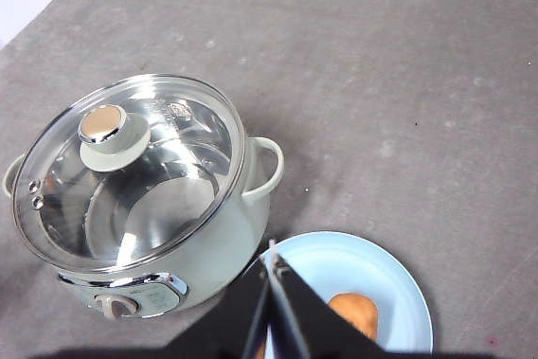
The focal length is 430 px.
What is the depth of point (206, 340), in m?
0.081
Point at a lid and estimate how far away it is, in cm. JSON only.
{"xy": [140, 142], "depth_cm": 39.5}
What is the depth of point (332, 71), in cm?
63.8
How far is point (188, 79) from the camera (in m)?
0.474
